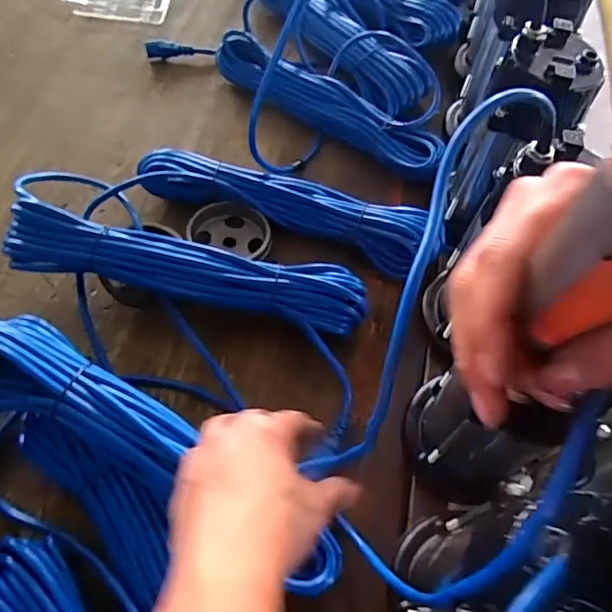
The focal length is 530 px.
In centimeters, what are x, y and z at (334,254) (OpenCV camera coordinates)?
(3.3, -5.9, 61.0)

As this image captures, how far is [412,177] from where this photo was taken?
0.675 meters

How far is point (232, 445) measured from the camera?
30.8cm

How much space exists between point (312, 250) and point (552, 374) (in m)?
0.432

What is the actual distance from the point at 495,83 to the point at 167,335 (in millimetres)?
419

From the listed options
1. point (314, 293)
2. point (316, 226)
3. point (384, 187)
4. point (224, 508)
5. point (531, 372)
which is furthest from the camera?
point (384, 187)

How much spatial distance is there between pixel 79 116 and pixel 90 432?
1.495 feet

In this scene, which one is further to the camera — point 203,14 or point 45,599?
point 203,14

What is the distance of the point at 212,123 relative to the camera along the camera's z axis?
0.729 metres

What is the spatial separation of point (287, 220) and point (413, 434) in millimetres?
274

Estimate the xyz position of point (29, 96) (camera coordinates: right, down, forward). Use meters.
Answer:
(-0.358, -0.273, 0.727)

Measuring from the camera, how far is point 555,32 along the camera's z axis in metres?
0.458

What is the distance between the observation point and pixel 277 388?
0.526 m

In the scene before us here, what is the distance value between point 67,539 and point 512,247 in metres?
0.426

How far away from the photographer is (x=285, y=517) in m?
0.273

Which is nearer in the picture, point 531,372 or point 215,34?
point 531,372

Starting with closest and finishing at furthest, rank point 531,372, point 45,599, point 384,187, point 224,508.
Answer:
point 531,372 → point 224,508 → point 45,599 → point 384,187

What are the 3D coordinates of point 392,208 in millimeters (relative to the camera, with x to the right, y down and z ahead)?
(99, -111, 598)

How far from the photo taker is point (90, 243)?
0.516 meters

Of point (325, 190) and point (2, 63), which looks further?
point (2, 63)

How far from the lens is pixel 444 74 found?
0.843m

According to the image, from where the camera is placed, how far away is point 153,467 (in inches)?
17.20

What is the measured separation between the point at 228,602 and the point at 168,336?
0.353 meters
